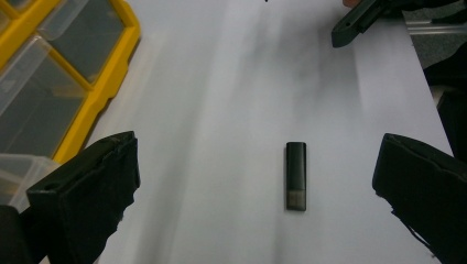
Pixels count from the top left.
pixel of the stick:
(296, 175)
